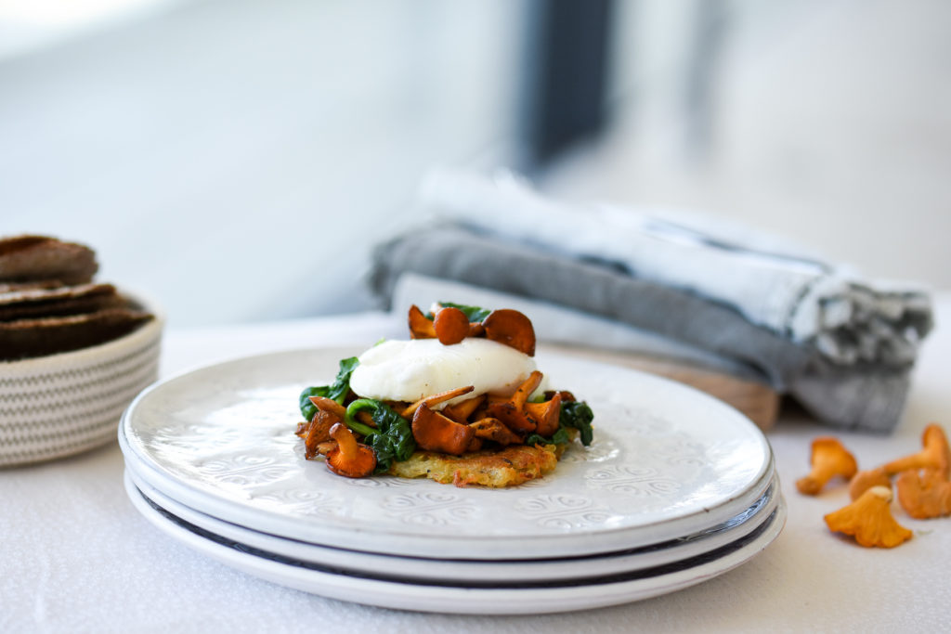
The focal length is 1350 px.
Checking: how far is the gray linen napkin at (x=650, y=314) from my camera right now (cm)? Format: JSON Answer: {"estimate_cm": 76.6}
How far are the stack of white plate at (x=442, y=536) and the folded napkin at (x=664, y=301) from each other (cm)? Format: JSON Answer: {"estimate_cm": 33.2}
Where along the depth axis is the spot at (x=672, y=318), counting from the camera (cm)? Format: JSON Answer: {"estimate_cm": 76.0}
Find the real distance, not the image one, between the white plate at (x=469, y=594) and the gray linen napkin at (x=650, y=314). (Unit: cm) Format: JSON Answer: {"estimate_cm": 32.9}
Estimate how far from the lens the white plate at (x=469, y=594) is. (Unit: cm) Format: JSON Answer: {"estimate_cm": 46.9}
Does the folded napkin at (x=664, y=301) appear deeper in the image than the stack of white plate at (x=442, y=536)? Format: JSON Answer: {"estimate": true}
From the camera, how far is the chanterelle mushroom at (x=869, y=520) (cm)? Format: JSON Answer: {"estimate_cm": 58.1}
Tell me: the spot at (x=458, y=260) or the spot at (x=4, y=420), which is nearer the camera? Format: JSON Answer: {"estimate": "spot at (x=4, y=420)"}
